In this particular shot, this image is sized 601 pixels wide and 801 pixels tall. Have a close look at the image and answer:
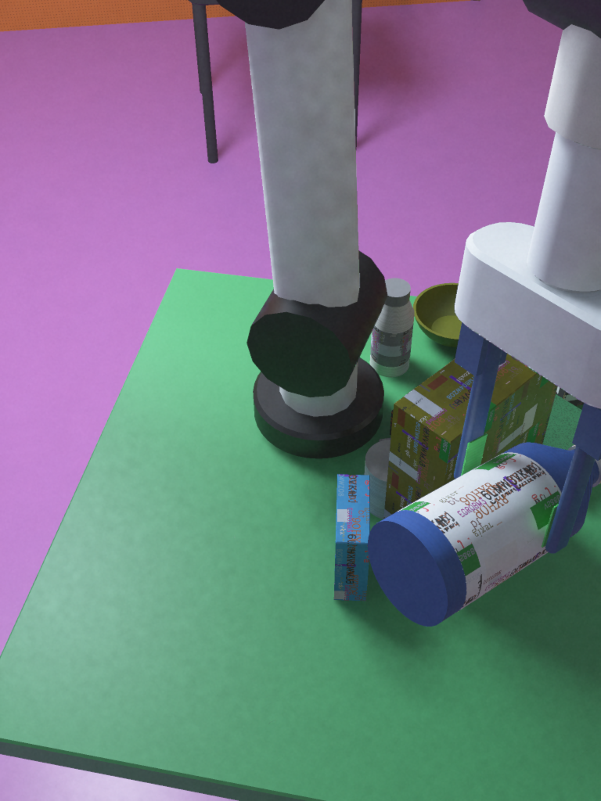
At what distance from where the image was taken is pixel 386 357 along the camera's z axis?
3.276ft

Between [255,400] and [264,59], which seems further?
[255,400]

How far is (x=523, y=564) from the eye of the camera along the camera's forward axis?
1.855 feet

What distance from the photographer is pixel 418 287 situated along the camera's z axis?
7.254 feet

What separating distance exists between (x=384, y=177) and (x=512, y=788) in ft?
6.620

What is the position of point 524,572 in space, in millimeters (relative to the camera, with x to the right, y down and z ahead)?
(199, 152, 846)

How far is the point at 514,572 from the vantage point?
22.27 inches

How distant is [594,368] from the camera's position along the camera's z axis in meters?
0.463

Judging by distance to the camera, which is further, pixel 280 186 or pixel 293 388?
pixel 293 388

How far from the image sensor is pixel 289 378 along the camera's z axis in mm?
881

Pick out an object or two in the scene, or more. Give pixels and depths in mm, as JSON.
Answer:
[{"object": "box", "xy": [352, 537], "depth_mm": 769}]

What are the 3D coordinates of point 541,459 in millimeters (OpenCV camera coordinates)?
(147, 36, 583)

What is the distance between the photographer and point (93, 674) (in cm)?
78.2

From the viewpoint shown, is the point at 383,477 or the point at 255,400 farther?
the point at 255,400

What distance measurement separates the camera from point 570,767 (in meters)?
0.725

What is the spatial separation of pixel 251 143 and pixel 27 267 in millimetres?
748

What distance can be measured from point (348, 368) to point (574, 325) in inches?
15.44

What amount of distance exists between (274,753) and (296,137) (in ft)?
1.541
